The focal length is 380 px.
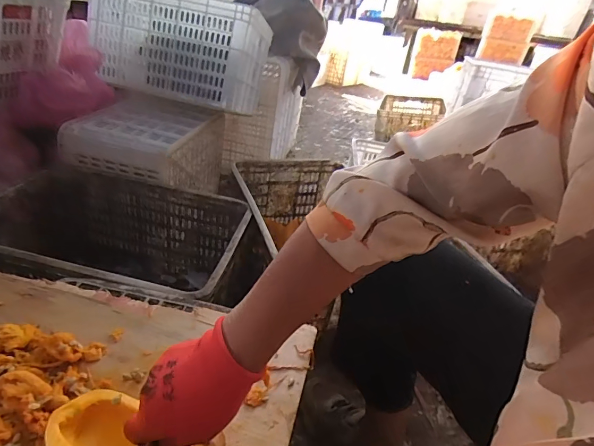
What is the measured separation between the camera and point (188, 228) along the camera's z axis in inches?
36.87

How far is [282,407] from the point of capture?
0.455 metres

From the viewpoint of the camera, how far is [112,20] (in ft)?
3.532

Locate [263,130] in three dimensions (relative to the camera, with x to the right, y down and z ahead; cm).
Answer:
(-13.5, -35.9, 149.2)

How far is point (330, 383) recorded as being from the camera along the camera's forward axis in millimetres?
772

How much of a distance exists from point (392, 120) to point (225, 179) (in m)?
0.979

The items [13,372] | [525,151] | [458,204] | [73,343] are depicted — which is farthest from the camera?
[73,343]

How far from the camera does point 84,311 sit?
1.709ft

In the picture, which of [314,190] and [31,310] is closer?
[31,310]

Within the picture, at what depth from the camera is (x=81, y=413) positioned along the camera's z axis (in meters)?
0.363

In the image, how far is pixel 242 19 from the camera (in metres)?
1.096

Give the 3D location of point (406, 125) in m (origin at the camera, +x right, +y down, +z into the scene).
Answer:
(0.578, -0.521, 2.107)

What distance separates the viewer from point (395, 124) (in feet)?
6.756

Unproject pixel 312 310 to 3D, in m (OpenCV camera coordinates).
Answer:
(0.012, 0.074, 0.327)

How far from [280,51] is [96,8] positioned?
69.0 cm

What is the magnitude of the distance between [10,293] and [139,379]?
25.7 cm

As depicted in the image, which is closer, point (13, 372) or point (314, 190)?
point (13, 372)

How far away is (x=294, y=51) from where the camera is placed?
160.0cm

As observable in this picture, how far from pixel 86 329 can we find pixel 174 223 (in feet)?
1.500

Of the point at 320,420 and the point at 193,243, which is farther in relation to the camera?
the point at 193,243

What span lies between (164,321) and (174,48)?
849 mm

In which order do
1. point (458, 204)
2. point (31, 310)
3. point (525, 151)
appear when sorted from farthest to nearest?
point (31, 310), point (458, 204), point (525, 151)

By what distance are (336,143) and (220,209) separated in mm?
1510
